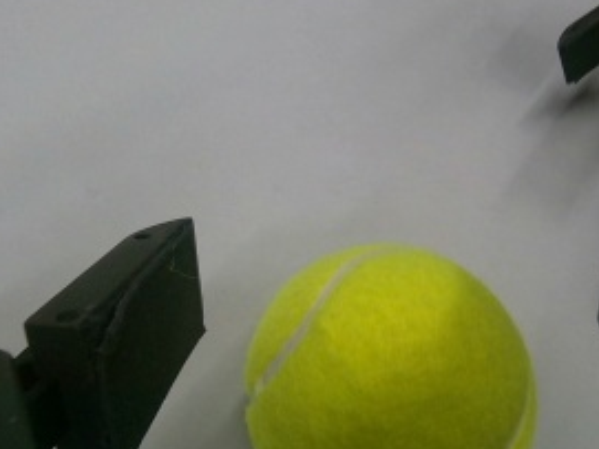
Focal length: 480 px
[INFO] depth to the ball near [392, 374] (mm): 82
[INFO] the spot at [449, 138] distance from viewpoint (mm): 203
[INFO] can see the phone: No.
